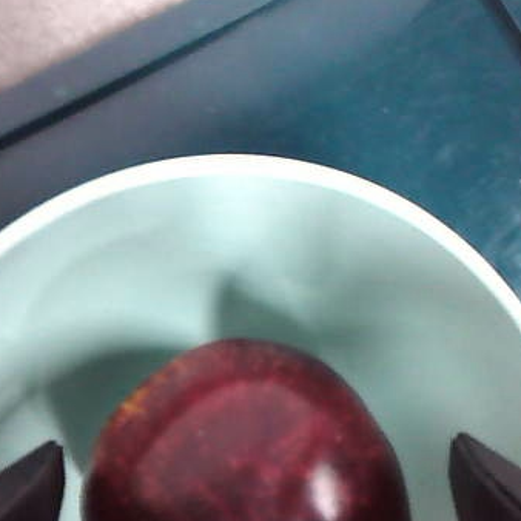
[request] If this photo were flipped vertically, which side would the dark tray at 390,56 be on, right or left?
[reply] Right.
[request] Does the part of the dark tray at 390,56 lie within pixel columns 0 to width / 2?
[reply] No.
